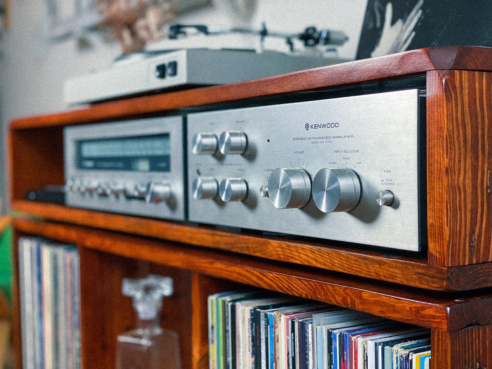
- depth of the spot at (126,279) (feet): 5.0
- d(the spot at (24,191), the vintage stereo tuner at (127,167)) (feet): 1.7
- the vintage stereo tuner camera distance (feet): 4.5
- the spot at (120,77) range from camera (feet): 4.5
